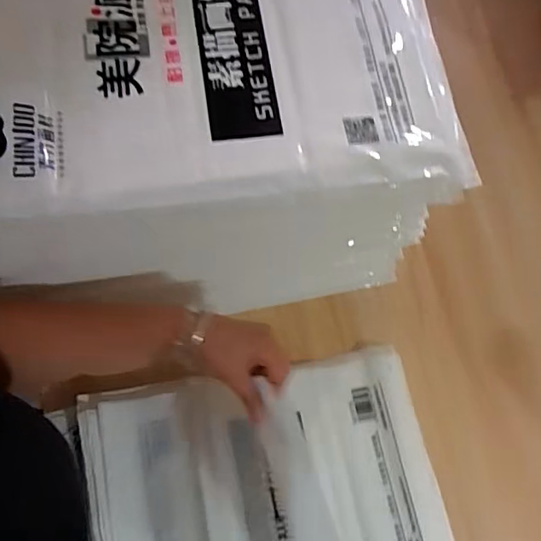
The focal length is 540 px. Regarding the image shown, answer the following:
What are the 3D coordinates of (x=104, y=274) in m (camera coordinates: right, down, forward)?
(-0.155, 0.006, 0.498)

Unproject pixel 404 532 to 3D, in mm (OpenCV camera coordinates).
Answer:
(137, 271, 528)

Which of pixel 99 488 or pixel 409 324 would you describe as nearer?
pixel 99 488

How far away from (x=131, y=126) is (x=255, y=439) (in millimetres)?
311

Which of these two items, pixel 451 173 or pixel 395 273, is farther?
pixel 395 273

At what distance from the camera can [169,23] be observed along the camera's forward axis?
1.454 ft

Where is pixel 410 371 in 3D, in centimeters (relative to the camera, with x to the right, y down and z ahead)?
(16.8, 12.3, 64.2)

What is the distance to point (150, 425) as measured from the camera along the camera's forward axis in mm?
533

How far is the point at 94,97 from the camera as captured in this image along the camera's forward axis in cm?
41.1

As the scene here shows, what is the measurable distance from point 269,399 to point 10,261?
0.808 ft

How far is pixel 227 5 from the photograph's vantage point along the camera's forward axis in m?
0.455

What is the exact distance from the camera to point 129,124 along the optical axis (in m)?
0.405

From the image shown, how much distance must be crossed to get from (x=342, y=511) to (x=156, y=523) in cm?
19.3

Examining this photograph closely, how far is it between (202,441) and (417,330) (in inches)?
11.69

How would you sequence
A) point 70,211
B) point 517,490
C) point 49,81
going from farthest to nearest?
point 517,490
point 49,81
point 70,211

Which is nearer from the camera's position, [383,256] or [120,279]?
[120,279]

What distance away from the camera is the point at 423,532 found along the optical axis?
0.524 metres

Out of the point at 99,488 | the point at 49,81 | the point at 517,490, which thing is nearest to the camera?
the point at 49,81

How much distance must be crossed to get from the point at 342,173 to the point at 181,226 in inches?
5.10

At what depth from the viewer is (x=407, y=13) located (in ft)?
1.525

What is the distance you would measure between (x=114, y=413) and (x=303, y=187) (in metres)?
0.309

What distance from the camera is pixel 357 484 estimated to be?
1.818 feet

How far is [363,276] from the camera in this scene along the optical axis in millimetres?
635
